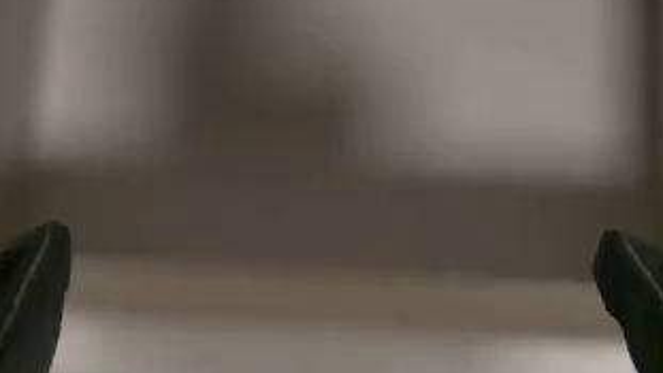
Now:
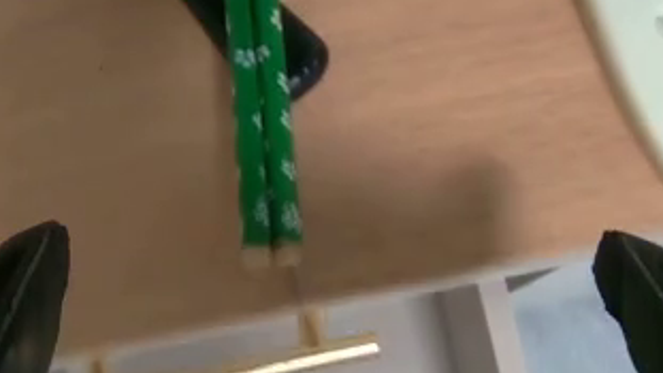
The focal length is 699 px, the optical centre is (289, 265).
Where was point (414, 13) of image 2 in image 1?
out of view
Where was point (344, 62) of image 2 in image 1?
out of view
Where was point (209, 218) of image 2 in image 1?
out of view
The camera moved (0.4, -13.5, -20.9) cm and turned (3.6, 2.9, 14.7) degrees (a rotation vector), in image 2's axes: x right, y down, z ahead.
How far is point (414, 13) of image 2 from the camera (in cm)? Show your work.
In image 1: out of view, so can't triangulate
Depth ≈ 18.9 cm
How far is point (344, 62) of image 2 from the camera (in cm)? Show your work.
In image 1: out of view, so can't triangulate
Depth ≈ 18.9 cm
